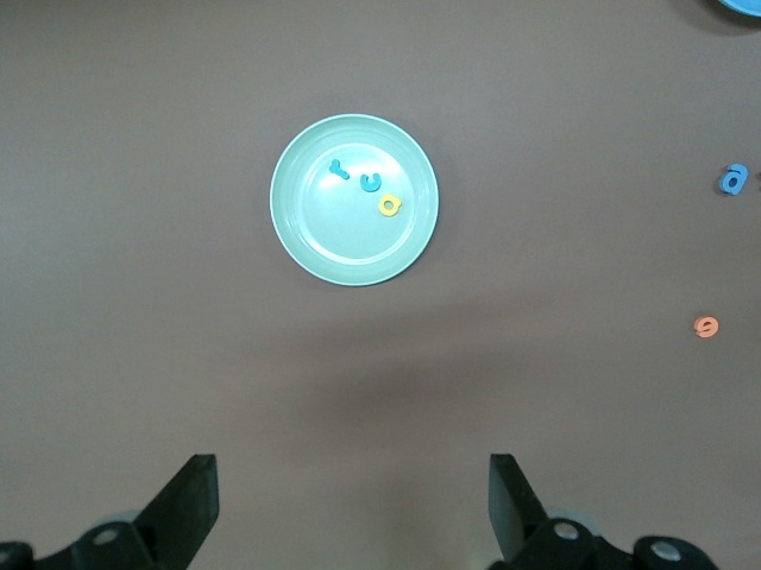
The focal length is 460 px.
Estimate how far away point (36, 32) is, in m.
0.540
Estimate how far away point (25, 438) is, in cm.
62.9
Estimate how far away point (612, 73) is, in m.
0.527
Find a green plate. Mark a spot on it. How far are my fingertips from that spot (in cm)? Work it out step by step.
Where the fingertips would meet: at (355, 464), depth ≈ 16.4 cm
Green plate: at (352, 232), depth ≈ 56.0 cm
Ahead = object depth - fingertip depth = 56.0 - 16.4 = 39.6 cm
Right of the fingertips ≈ -2.8 cm
Down from the fingertips ≈ -13.3 cm
Straight-line distance = √(ahead² + right² + down²) = √(39.6² + (-2.8)² + (-13.3)²) = 41.9 cm
